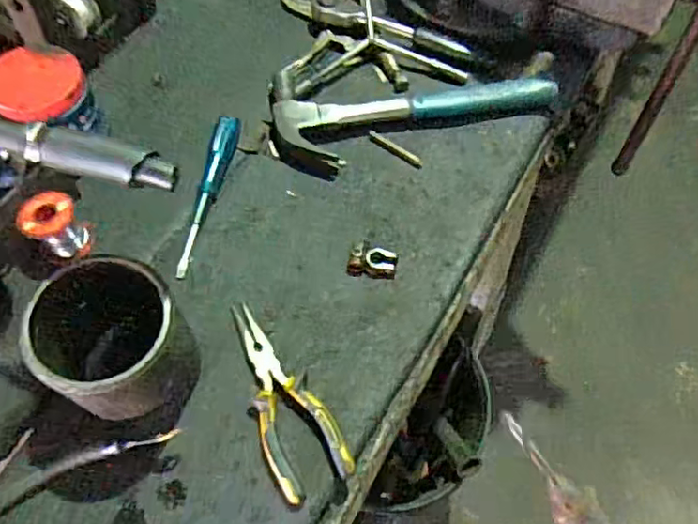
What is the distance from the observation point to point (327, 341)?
0.60 meters

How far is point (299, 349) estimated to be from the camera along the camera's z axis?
0.59 metres

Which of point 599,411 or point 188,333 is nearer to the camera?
point 188,333

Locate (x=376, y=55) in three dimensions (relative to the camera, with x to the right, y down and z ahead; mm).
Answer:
(34, -247, 729)

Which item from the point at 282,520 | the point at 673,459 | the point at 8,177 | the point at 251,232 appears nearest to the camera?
the point at 282,520

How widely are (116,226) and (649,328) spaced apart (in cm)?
114.5

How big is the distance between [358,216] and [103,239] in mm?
267

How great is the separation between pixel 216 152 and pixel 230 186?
0.128ft

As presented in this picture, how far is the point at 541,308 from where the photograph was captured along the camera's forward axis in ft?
4.48

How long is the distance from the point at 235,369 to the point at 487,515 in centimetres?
79.1

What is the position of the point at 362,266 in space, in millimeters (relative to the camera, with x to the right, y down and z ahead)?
(14, 4, 619)

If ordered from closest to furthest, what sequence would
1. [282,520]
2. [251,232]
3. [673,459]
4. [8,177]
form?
[282,520] → [8,177] → [251,232] → [673,459]

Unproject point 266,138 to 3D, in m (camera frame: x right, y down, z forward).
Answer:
(-0.093, -0.140, 0.694)

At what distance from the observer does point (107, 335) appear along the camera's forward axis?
0.59m

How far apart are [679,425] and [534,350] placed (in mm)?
329

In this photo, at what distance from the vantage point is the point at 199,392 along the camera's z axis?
0.58 m

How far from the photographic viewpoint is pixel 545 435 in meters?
1.30

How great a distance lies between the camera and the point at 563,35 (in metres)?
0.72

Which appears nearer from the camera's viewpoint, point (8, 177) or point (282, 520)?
point (282, 520)

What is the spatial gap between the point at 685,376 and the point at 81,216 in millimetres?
1220

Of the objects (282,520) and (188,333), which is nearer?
(282,520)

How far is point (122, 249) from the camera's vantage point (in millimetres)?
653

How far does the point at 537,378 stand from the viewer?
1.33 metres
